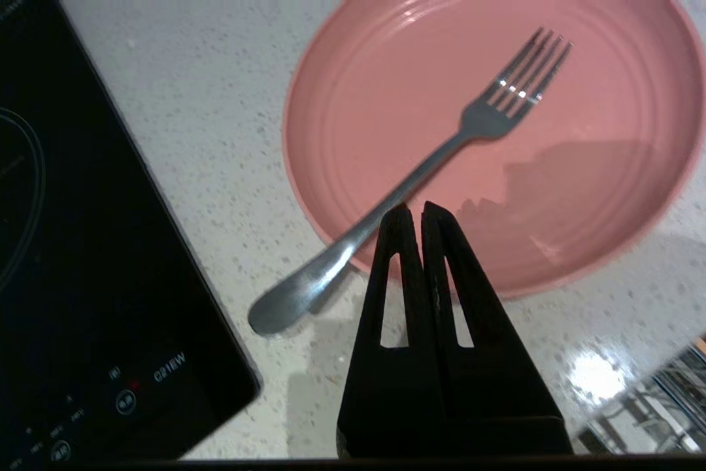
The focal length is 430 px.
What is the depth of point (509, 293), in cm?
17.5
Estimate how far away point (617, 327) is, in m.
0.183
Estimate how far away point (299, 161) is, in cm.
21.9
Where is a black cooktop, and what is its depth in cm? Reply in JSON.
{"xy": [105, 375], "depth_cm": 23.8}
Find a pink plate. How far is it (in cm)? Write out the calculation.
Location: (555, 193)
Edges: (283, 148), (699, 148)
Span in pixels = 699 - 283 = 416 px
Real span ≈ 18.2 cm
Depth = focal length * real span / span in pixels = 430 * 18.2 / 416 = 18.8 cm
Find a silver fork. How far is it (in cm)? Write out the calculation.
Location: (497, 110)
Edges: (260, 333), (559, 46)
Span in pixels = sqrt((559 - 260)^2 + (333 - 46)^2) = 414 px
Real span ≈ 20.3 cm
Depth = focal length * real span / span in pixels = 430 * 20.3 / 414 = 21.1 cm
